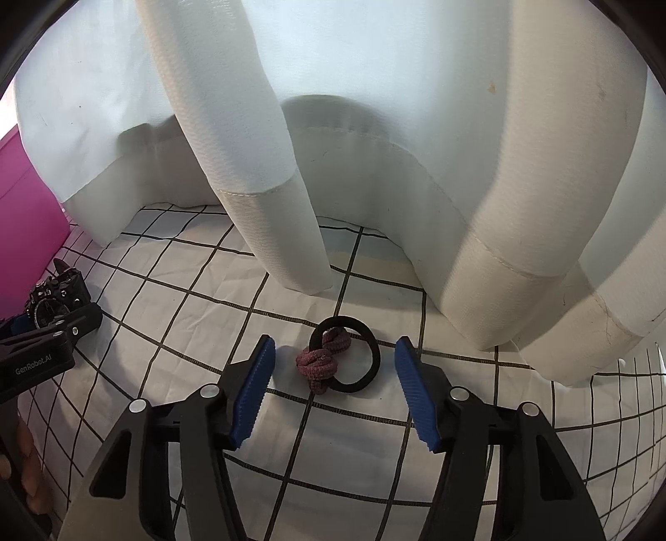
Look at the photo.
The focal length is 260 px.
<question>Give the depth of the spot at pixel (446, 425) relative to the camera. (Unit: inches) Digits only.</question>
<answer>2.5</answer>
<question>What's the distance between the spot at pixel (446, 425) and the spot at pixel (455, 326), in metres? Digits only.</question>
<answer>0.075</answer>
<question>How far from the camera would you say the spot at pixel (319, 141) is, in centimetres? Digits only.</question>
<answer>14.0</answer>
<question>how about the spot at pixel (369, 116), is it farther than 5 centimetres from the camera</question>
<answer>Yes.</answer>
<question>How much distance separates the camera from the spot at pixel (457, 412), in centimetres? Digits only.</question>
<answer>6.8</answer>
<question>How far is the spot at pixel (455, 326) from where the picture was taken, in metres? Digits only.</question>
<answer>0.129</answer>
